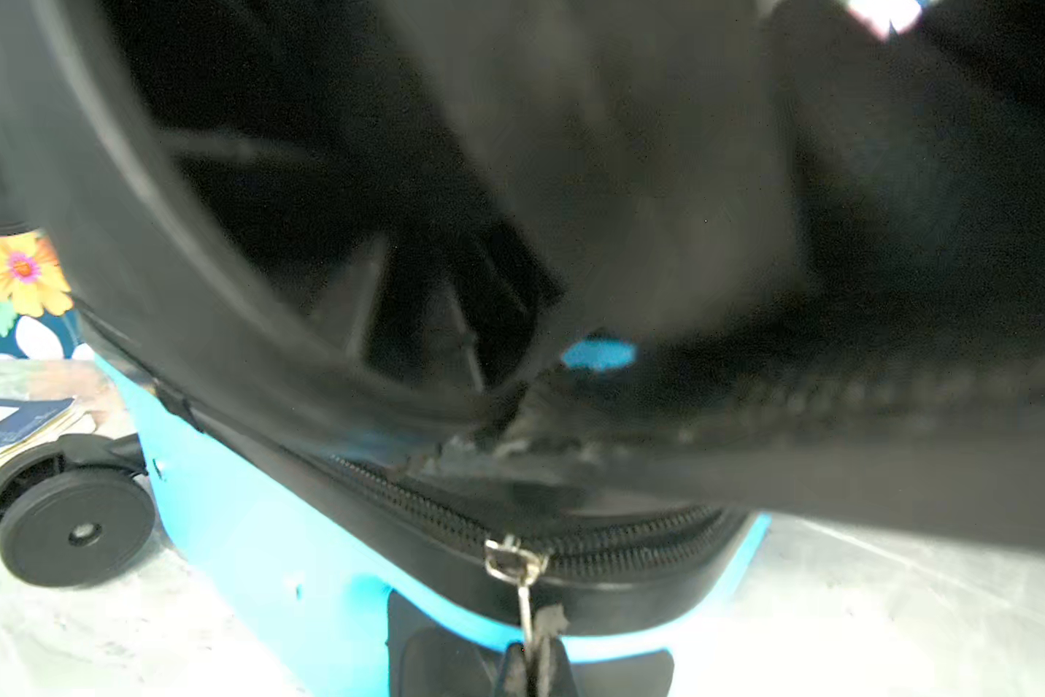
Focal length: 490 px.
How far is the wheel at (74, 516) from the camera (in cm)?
24.7
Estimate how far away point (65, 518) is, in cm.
23.1
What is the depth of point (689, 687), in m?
0.24
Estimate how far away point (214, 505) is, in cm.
20.1
